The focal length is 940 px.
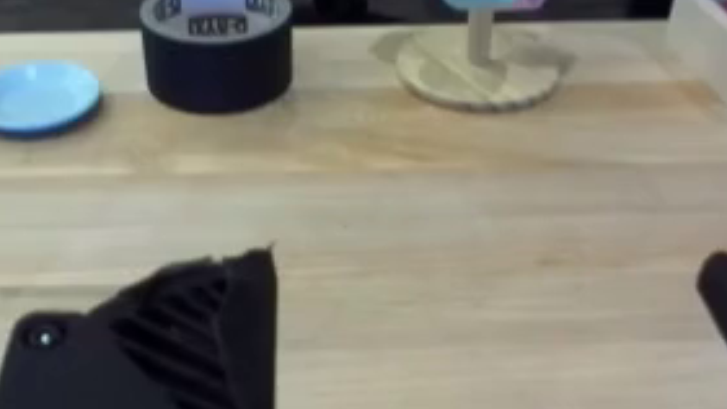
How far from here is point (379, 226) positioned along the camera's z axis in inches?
18.98

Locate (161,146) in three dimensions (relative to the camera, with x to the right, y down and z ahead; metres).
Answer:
(-0.117, -0.034, 0.535)

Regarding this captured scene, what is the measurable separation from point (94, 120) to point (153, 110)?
0.037m

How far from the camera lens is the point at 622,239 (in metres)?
0.482

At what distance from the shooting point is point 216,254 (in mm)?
455

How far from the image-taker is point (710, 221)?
1.629ft

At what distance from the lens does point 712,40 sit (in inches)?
23.60

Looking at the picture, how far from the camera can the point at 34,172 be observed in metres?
0.509

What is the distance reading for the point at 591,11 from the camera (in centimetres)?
260.8

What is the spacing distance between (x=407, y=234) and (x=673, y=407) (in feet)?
0.487

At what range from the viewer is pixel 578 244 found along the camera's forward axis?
47.7cm

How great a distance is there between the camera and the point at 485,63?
60.4cm

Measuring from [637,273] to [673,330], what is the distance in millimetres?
39

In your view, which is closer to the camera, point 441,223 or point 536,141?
point 441,223

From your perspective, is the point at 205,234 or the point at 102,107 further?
the point at 102,107

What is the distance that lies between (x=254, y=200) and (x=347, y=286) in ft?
0.272

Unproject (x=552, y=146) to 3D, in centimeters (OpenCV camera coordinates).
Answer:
(10.6, -3.3, 54.9)

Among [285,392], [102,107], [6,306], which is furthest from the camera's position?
[102,107]

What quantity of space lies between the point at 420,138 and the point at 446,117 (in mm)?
29

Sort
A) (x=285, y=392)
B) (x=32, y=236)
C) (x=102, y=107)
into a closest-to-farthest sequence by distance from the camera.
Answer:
1. (x=285, y=392)
2. (x=32, y=236)
3. (x=102, y=107)

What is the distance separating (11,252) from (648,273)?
308mm

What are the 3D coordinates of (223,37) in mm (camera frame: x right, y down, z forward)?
(-81, -96, 537)

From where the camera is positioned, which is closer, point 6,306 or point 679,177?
point 6,306
